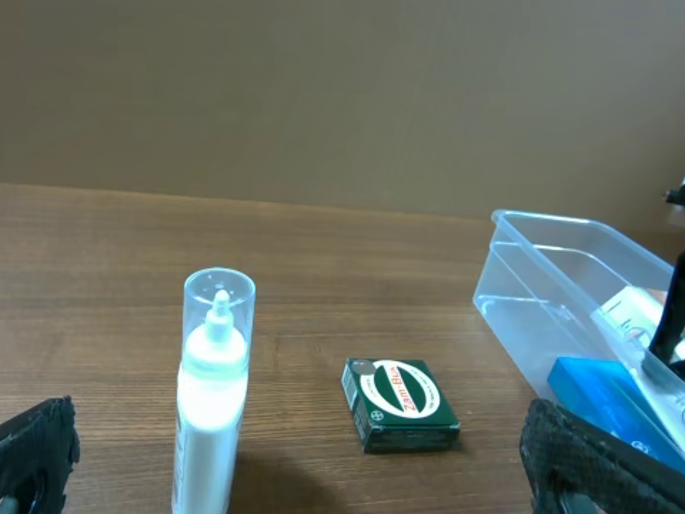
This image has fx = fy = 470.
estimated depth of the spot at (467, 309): 48.9cm
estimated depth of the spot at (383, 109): 59.9cm
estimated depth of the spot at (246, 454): 28.2cm
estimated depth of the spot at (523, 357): 41.2cm
